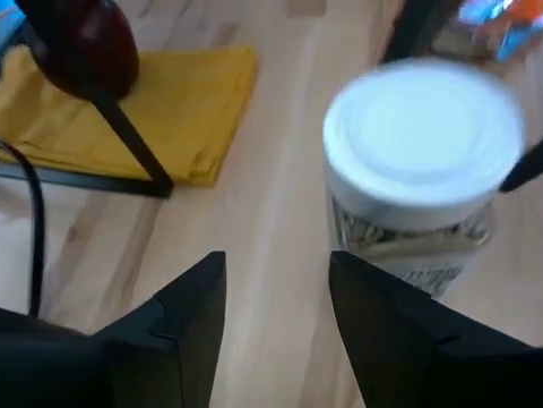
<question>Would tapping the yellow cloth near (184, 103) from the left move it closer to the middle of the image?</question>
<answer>Yes.</answer>
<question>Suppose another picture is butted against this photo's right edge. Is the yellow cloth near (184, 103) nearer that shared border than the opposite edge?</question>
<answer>No.</answer>
